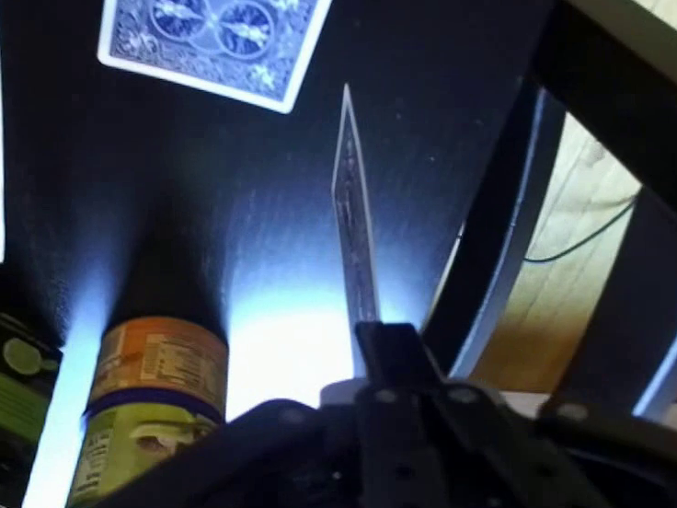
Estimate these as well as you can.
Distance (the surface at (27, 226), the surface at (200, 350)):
5 inches
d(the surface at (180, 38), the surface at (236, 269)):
6 inches
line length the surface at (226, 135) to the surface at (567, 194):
48 inches
